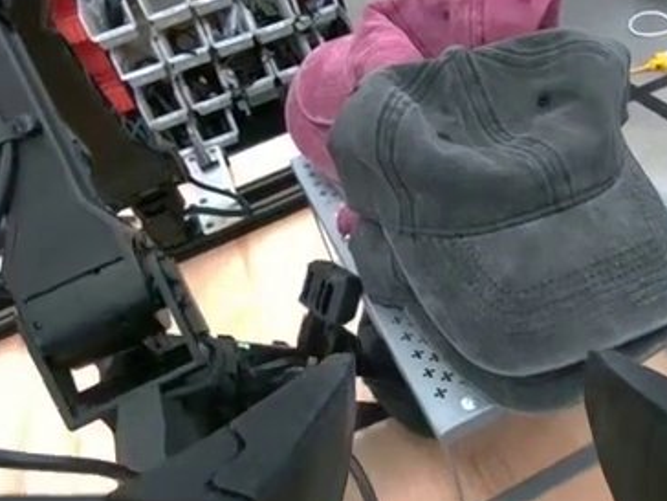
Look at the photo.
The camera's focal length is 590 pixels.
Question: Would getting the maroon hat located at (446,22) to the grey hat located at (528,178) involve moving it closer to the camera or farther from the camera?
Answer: Closer

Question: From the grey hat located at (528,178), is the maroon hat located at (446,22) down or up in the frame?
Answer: Up

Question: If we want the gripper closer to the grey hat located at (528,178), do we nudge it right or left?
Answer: Right

